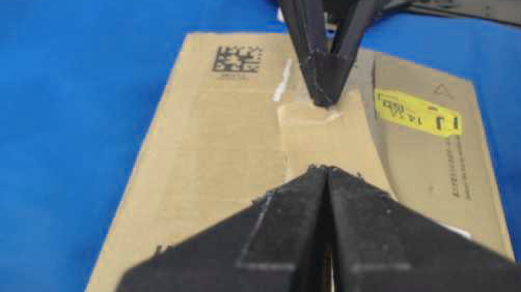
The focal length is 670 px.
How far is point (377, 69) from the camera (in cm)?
46.3
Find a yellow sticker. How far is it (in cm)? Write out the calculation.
Location: (402, 109)
Opposite edges: (375, 100), (462, 127)
Size in pixels = √((462 - 375)² + (127 - 100)²) = 91 px
Real size ≈ 6.1 cm
Depth = focal length · real size / size in pixels = 670 · 6.1 / 91 = 44.9 cm
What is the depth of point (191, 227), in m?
0.327
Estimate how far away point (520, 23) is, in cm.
80.6
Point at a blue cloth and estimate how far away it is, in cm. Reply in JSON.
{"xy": [93, 32], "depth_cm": 64.4}
